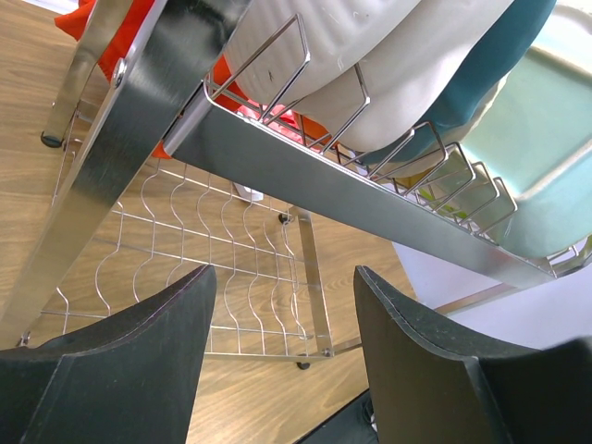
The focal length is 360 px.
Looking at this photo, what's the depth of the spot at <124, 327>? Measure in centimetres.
8.3

